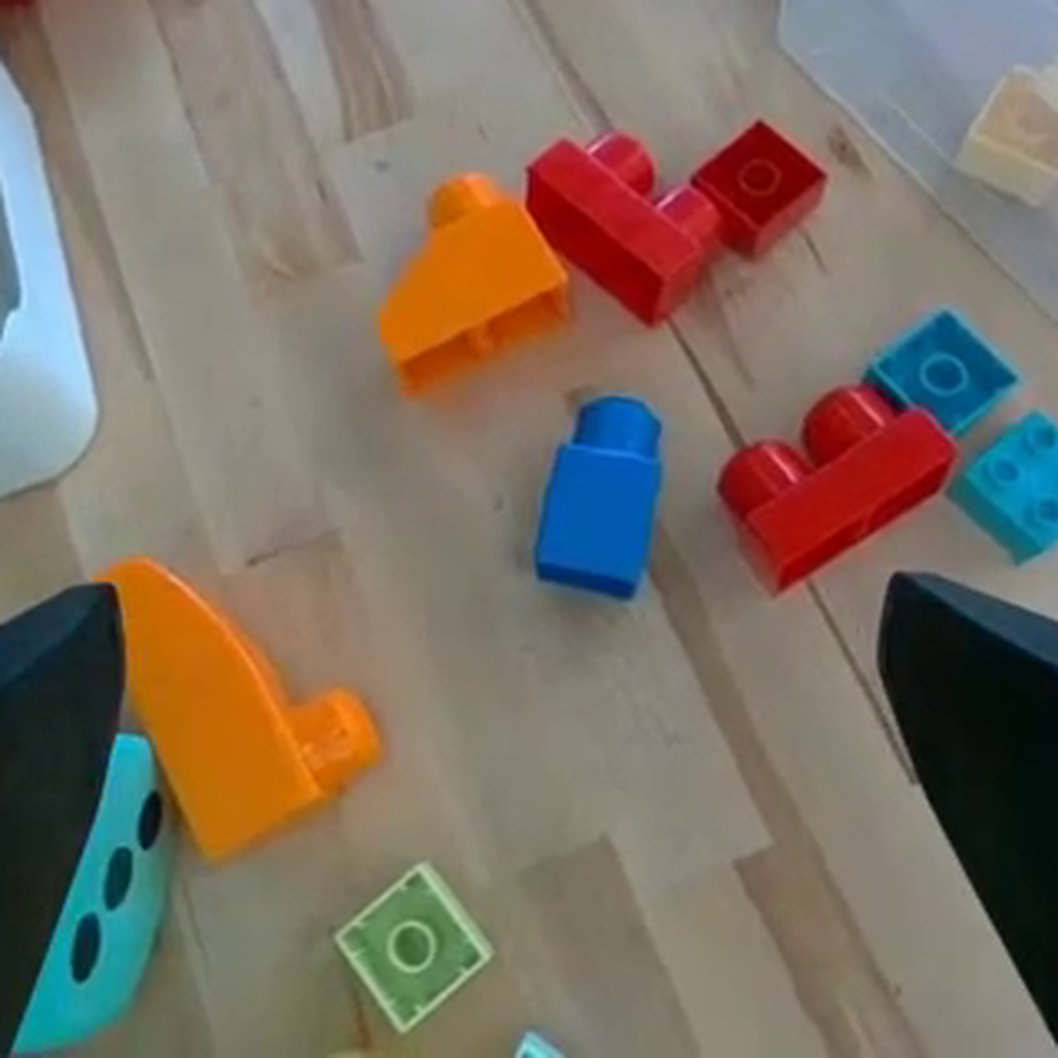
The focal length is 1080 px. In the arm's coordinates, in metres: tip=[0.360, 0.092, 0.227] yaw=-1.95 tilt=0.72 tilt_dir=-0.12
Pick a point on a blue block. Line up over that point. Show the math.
Blue block: at (1033, 484)
Where the gripper would land: (631, 772)
Offset right in the picture ~ 0.124 m
Offset up in the picture ~ 0.081 m
Picture right, in the arm's axes = (cos(yaw), sin(yaw)) = (cos(-1.95), sin(-1.95)) = (-0.370, -0.929)
Picture up, in the arm's axes = (-sin(yaw), cos(yaw)) = (0.929, -0.370)
Move = offset right * picture right + offset up * picture up = 0.124 * (-0.370, -0.929) + 0.081 * (0.929, -0.370) = (0.029, -0.145) m
Goal = tip + move = (0.360, 0.092) + (0.029, -0.145) = (0.389, -0.053) m
Distance to move = sqrt(0.029**2 + (-0.145)**2) = 0.148 m
Lined up before moving (within 0.02 m)? 0.148 >= 0.02, so no
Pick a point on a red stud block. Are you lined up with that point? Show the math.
Red stud block: at (818, 507)
Where the gripper would land: (631, 772)
Offset right in the picture ~ 0.060 m
Offset up in the picture ~ 0.072 m
Picture right, in the arm's axes = (cos(yaw), sin(yaw)) = (cos(-1.95), sin(-1.95)) = (-0.370, -0.929)
Picture up, in the arm's axes = (-sin(yaw), cos(yaw)) = (0.929, -0.370)
Move = offset right * picture right + offset up * picture up = 0.060 * (-0.370, -0.929) + 0.072 * (0.929, -0.370) = (0.045, -0.082) m
Goal = tip + move = (0.360, 0.092) + (0.045, -0.082) = (0.405, 0.010) m
Distance to move = sqrt(0.045**2 + (-0.082)**2) = 0.094 m
Lined up (within 0.02 m)? 0.094 >= 0.02, so no
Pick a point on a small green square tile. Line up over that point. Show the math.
Small green square tile: at (414, 943)
Where the gripper would land: (631, 772)
Offset right in the picture ~ -0.062 m
Offset up in the picture ~ -0.048 m
Picture right, in the arm's axes = (cos(yaw), sin(yaw)) = (cos(-1.95), sin(-1.95)) = (-0.370, -0.929)
Picture up, in the arm's axes = (-sin(yaw), cos(yaw)) = (0.929, -0.370)
Move = offset right * picture right + offset up * picture up = -0.062 * (-0.370, -0.929) + (-0.048) * (0.929, -0.370) = (-0.022, 0.075) m
Goal = tip + move = (0.360, 0.092) + (-0.022, 0.075) = (0.338, 0.167) m
Distance to move = sqrt((-0.022)**2 + 0.075**2) = 0.078 m
Lined up before moving (within 0.02 m)? 0.078 >= 0.02, so no
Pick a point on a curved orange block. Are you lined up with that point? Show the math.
Curved orange block: at (259, 755)
Where the gripper would land: (631, 772)
Offset right in the picture ~ -0.105 m
Offset up in the picture ~ 0.003 m
Picture right, in the arm's axes = (cos(yaw), sin(yaw)) = (cos(-1.95), sin(-1.95)) = (-0.370, -0.929)
Picture up, in the arm's axes = (-sin(yaw), cos(yaw)) = (0.929, -0.370)
Move = offset right * picture right + offset up * picture up = -0.105 * (-0.370, -0.929) + 0.003 * (0.929, -0.370) = (0.042, 0.096) m
Goal = tip + move = (0.360, 0.092) + (0.042, 0.096) = (0.402, 0.188) m
Distance to move = sqrt(0.042**2 + 0.096**2) = 0.105 m
Lined up (within 0.02 m)? 0.105 >= 0.02, so no
